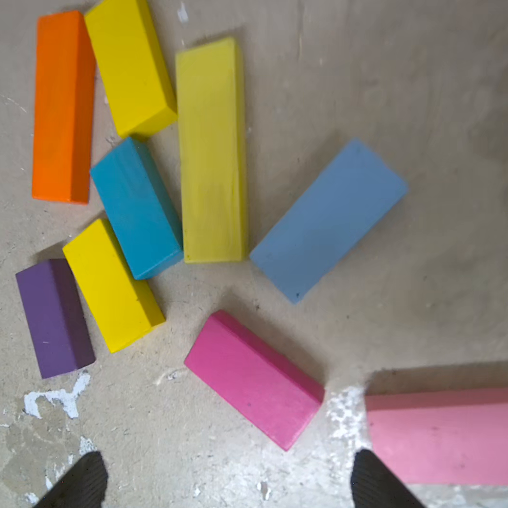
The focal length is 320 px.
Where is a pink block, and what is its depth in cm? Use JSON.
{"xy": [238, 365], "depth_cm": 14.7}
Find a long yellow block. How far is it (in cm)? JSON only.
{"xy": [126, 311], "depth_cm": 16.5}
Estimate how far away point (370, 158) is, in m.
0.12
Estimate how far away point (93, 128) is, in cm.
18.2
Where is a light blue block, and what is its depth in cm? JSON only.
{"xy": [356, 189], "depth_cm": 12.6}
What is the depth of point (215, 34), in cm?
15.5
